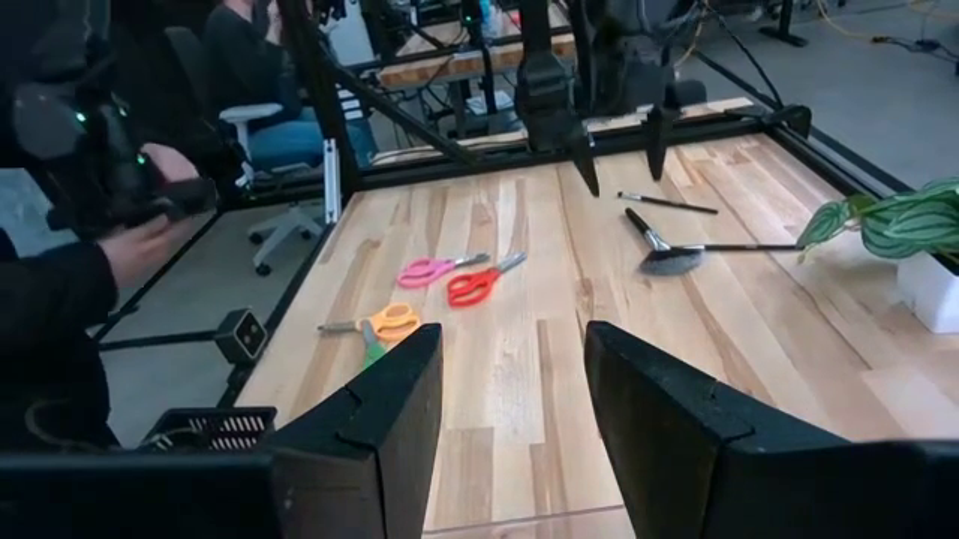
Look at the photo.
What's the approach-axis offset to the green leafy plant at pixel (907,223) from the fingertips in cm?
Roughly 27.2 centimeters.
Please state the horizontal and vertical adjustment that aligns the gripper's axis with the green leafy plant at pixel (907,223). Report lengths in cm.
32.6 centimeters right and 4.6 centimeters down.
